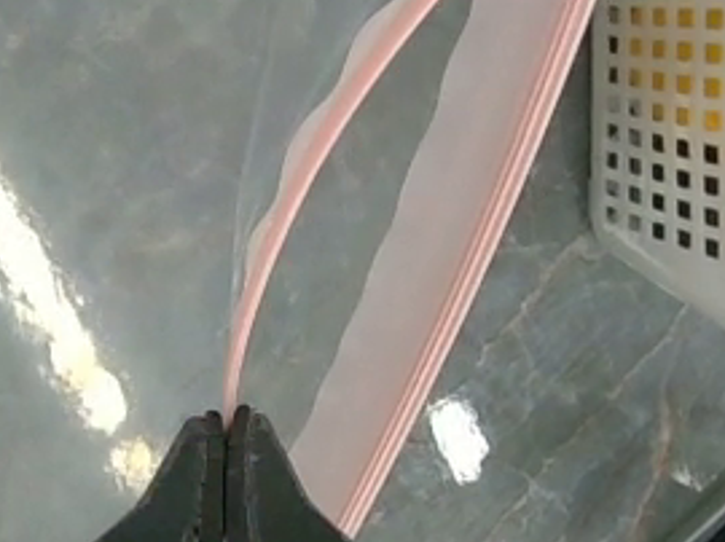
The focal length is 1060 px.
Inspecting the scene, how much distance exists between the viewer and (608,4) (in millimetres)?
389

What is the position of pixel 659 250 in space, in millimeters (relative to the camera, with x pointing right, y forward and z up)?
(103, 385, 7)

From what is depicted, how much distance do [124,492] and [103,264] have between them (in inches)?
2.97

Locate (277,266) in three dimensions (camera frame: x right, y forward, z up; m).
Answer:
(-0.028, 0.346, 0.001)

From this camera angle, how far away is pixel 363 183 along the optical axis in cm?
36.1

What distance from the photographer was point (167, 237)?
32.0 cm

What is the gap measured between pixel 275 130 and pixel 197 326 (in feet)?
0.220

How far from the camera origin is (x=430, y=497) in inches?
16.15

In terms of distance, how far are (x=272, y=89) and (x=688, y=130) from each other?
0.443 ft

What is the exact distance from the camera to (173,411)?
33.3 cm

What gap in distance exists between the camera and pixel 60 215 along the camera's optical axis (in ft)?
0.977

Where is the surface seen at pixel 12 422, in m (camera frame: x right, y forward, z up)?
(-0.104, 0.301, -0.045)

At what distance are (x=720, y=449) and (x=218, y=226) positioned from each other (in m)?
0.301

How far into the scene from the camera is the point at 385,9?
1.123 ft

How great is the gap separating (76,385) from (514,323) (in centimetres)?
18.0

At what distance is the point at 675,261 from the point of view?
0.376 meters

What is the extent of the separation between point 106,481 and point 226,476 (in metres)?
0.216

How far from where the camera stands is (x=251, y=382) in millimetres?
349
